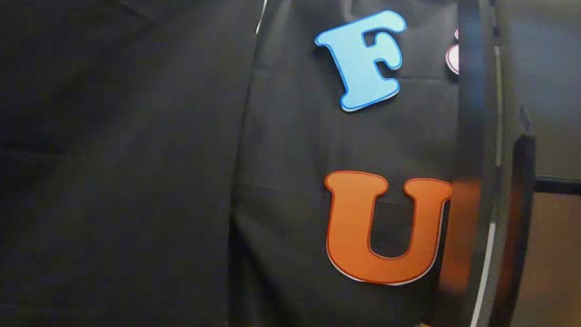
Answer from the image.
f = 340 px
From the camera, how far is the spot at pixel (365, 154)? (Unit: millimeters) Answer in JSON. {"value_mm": 796}
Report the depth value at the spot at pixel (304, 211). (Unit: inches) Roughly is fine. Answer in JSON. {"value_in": 31}
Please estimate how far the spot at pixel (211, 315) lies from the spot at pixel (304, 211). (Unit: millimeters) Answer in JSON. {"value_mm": 375}
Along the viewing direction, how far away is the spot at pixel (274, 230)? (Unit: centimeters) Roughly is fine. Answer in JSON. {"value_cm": 79}
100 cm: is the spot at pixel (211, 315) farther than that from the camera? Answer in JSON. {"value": false}
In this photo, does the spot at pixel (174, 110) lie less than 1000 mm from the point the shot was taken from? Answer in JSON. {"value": true}
